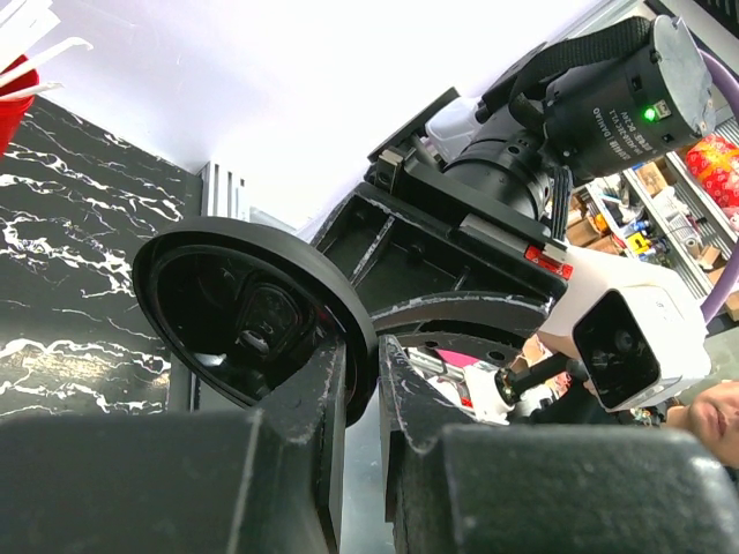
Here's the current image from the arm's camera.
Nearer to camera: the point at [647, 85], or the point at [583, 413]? The point at [647, 85]
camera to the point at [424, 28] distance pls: Around 73.7 centimetres
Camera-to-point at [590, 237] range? Around 386.5 centimetres
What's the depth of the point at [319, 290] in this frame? Around 12.3 centimetres
